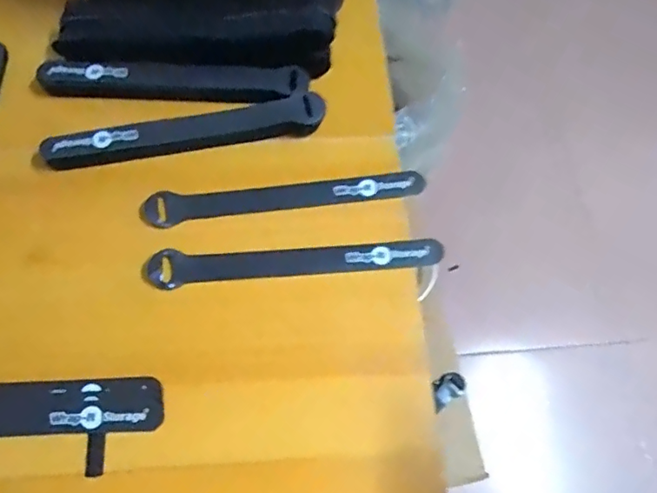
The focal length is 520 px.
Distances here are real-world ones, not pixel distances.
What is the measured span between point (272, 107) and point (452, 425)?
0.456 metres

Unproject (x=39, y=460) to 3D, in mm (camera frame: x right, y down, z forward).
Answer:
(-175, 129, 307)

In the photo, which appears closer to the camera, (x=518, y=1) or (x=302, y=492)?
(x=302, y=492)

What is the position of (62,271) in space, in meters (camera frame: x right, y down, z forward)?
(-0.185, 0.018, 0.353)

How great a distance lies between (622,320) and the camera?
3.910 feet

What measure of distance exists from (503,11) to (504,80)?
166 mm

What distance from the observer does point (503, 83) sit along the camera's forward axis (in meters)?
1.261

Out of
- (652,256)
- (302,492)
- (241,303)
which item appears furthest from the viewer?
(652,256)

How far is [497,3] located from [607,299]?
73.5 centimetres

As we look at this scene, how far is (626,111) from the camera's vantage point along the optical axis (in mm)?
1257

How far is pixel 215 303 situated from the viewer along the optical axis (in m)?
0.353

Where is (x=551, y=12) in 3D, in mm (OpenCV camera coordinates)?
(525, -552, 1262)

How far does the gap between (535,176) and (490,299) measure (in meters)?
0.312

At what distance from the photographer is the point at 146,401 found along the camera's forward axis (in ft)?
1.054

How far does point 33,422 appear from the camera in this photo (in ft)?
1.030

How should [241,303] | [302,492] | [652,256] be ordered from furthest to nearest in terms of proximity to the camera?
1. [652,256]
2. [241,303]
3. [302,492]

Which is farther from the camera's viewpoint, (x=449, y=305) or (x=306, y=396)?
(x=449, y=305)

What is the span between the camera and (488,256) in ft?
4.181

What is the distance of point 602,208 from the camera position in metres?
1.240

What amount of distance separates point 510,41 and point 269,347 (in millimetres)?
1168

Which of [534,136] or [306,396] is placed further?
[534,136]

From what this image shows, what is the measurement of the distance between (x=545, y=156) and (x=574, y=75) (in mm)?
206

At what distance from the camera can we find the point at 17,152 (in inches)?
15.22
